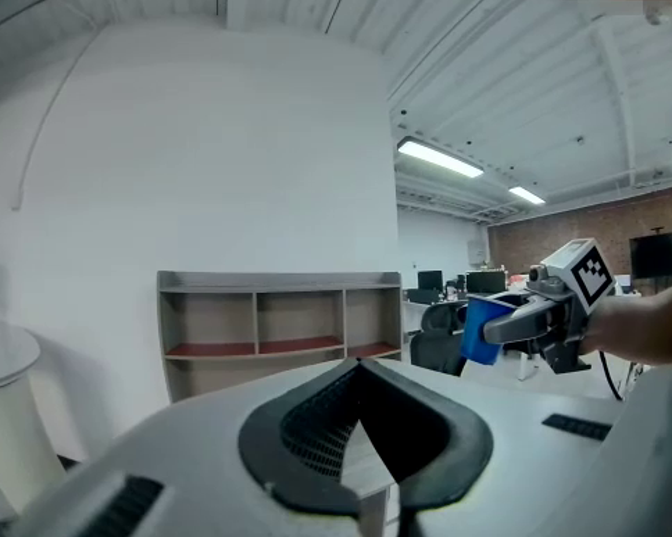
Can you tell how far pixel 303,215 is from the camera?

86.3cm

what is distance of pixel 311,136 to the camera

88.6cm

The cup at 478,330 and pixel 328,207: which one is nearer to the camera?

the cup at 478,330

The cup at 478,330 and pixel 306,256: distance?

72.8cm

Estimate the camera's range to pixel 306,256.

86.2cm

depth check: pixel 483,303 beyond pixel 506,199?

nope

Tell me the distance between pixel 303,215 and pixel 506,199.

509.4cm

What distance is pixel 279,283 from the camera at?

80.7cm

